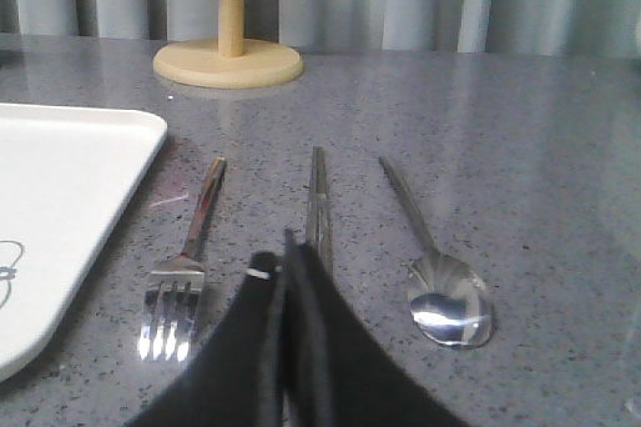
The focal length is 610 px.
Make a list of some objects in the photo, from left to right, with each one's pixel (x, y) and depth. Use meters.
silver fork: [173, 287]; 0.271 m
silver spoon: [448, 300]; 0.274 m

